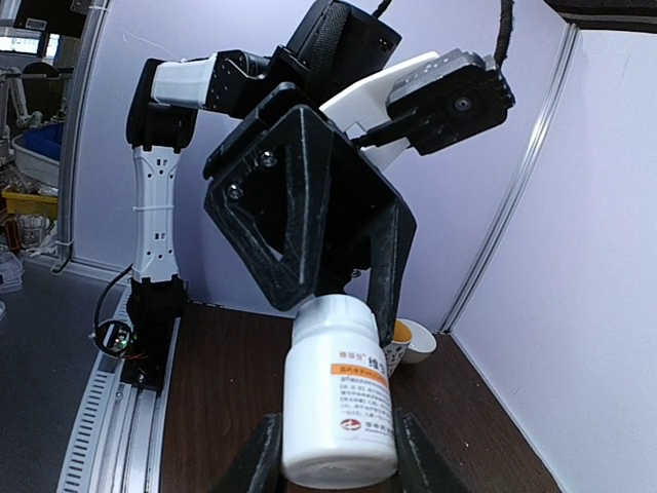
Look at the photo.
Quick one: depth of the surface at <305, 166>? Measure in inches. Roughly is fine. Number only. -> 5
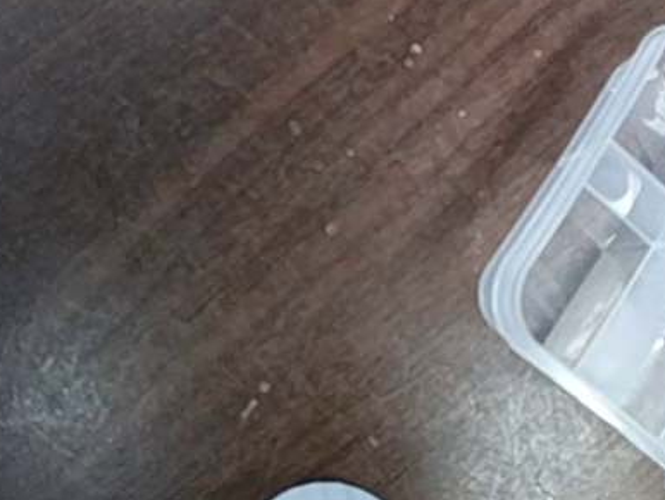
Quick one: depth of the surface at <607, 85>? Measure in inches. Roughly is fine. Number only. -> 4
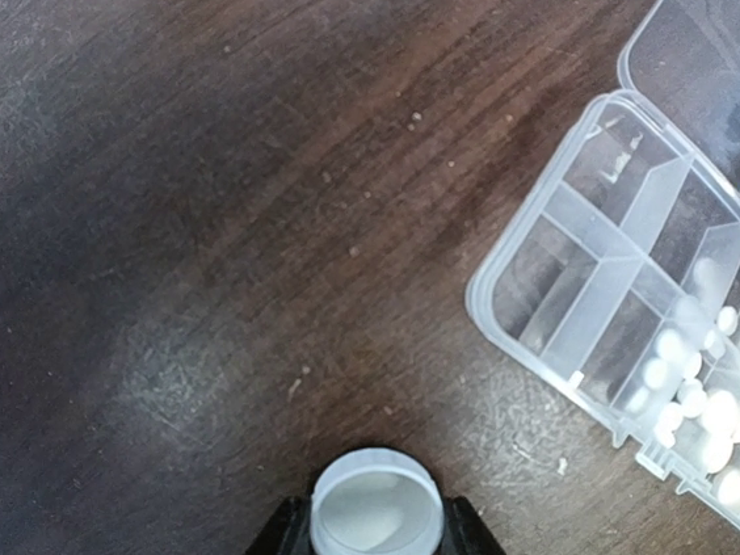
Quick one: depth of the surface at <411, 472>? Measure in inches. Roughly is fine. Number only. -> 3
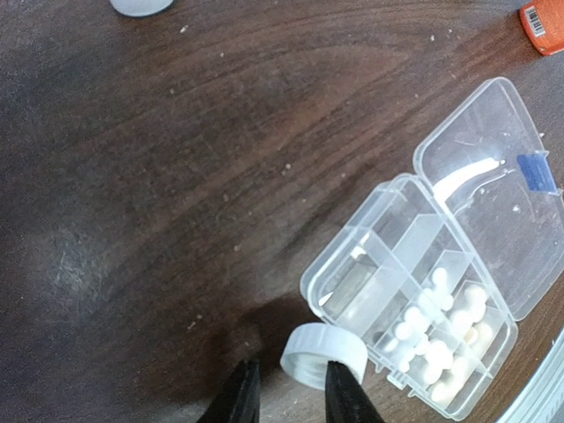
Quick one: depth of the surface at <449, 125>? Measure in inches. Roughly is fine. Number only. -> 5
